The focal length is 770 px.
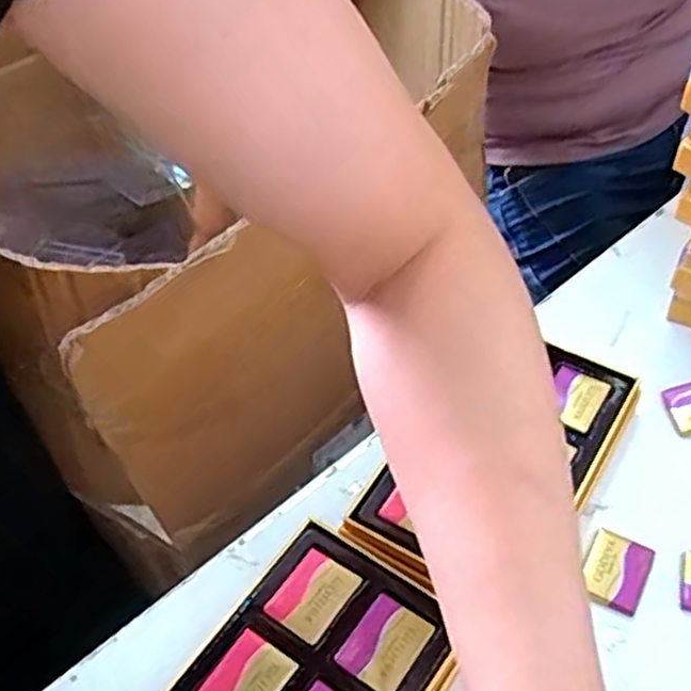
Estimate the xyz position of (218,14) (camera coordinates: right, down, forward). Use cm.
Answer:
(-3.6, -9.5, 23.1)

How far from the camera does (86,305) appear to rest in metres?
0.475

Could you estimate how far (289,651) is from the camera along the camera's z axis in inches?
13.78

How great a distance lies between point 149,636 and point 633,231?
434 mm

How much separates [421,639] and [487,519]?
0.442 feet

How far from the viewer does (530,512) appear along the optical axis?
0.243 meters

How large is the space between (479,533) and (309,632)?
149 millimetres

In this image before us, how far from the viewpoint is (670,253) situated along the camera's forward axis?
1.803 ft

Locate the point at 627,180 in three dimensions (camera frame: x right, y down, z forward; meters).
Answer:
(0.292, -0.168, 0.787)

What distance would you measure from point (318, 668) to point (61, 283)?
0.874ft

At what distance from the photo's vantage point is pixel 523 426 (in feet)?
0.829

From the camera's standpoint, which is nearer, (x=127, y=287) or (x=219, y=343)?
(x=127, y=287)

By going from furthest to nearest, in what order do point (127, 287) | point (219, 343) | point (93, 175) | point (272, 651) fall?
1. point (93, 175)
2. point (219, 343)
3. point (127, 287)
4. point (272, 651)

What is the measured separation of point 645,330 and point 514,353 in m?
0.283

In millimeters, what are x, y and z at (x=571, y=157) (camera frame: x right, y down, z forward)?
(244, -201, 828)

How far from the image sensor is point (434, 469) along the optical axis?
26.2 centimetres

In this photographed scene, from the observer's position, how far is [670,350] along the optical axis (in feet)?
1.616

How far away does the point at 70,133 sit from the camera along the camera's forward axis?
999 millimetres

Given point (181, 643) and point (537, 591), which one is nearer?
point (537, 591)

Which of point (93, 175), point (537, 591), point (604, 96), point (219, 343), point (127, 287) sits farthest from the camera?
point (93, 175)

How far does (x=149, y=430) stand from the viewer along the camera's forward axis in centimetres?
48.4

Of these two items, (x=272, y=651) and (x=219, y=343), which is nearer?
(x=272, y=651)

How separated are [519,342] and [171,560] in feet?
1.319
